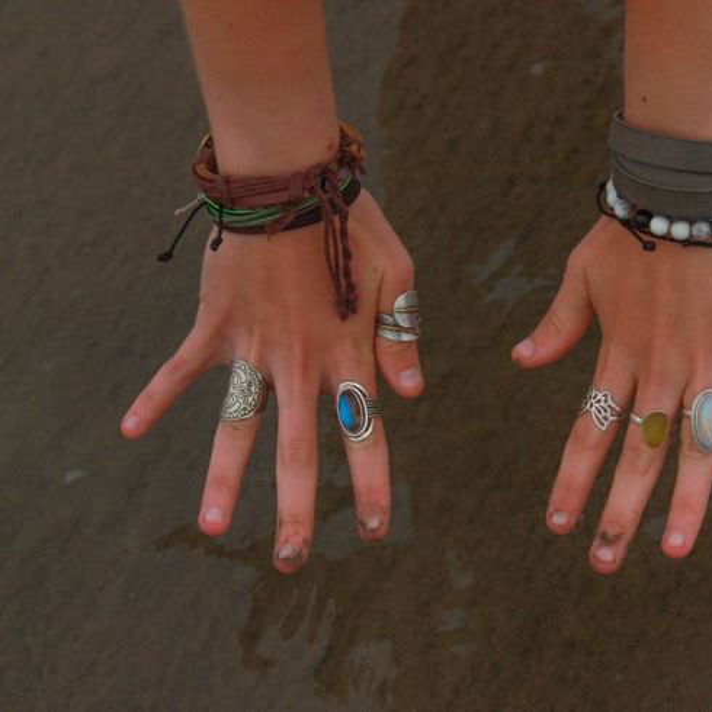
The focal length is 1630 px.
Prompt: What's the z-distance of the grey leather wrap cuff at pixel (701, 166) from the camera?
Options: 113cm | 63cm
Response: 63cm

